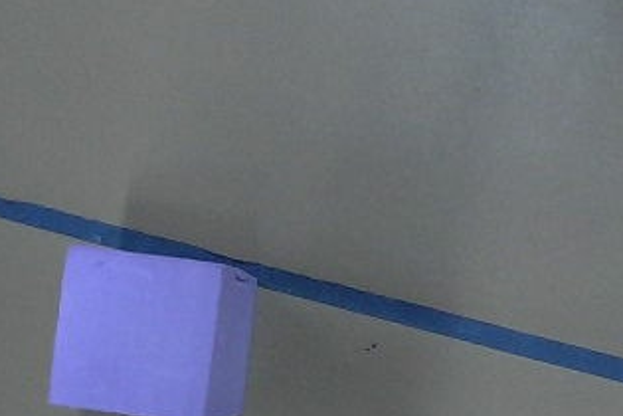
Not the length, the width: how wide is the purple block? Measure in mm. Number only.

77

